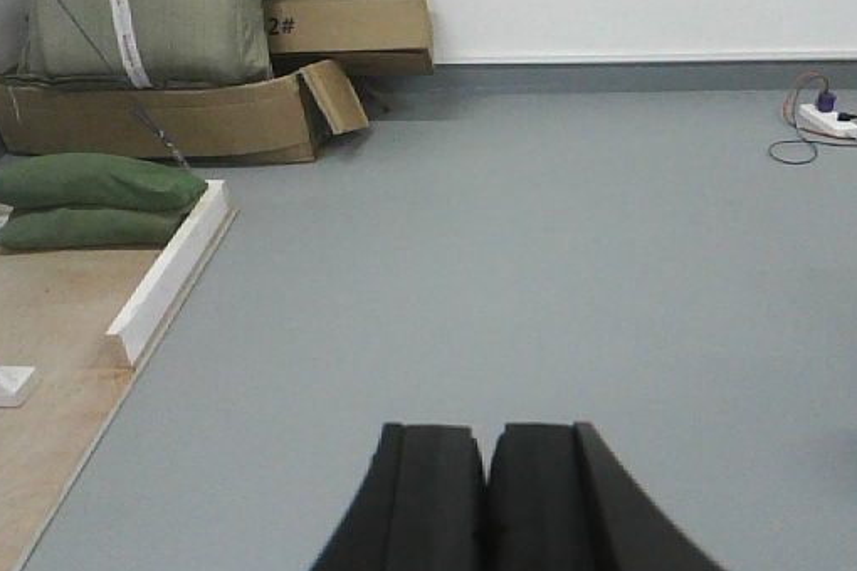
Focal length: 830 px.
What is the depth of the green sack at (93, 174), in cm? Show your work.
Physical span: about 12.3 cm
Opposite edges: (92, 206), (94, 154)
Apparent span = sqrt((94 - 92)^2 + (206 - 154)^2) = 52 px
Depth = focal length * physical span / apparent span = 830 * 12.3 / 52 = 196.3 cm
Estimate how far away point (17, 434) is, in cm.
144.2
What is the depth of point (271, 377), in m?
1.579
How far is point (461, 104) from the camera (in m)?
2.798
